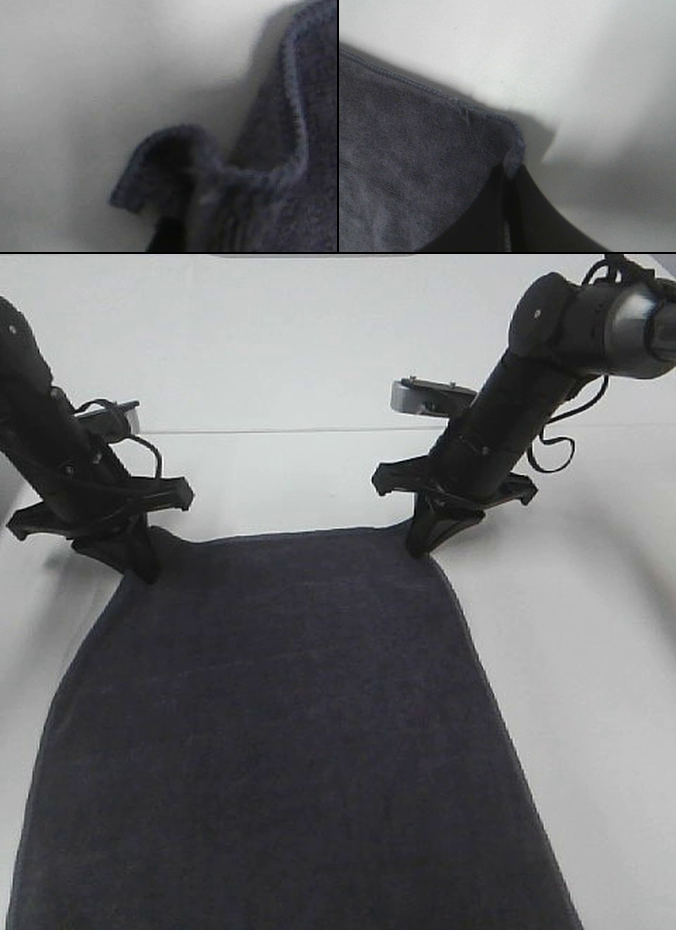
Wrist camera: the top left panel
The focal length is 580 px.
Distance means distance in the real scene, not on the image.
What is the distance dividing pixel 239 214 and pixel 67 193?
0.033m

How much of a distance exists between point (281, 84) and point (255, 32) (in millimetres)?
11

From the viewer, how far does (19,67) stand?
10.3 cm

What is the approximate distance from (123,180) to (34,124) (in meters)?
0.020

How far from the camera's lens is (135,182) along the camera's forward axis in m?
0.114

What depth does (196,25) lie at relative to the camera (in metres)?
0.110

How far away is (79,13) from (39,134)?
2.3 centimetres

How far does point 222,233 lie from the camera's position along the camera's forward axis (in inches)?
4.10

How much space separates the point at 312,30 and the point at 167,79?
31 millimetres

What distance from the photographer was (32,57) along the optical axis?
10.3 cm

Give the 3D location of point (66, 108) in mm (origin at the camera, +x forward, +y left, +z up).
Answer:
(108, 19, 3)

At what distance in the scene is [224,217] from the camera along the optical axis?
105 mm

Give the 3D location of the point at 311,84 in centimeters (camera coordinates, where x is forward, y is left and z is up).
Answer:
(11.7, -2.9, 0.8)

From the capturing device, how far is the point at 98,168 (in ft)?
0.371

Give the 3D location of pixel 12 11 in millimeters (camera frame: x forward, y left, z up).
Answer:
(100, 26, 19)

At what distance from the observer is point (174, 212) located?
4.60 inches

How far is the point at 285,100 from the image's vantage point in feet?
0.373
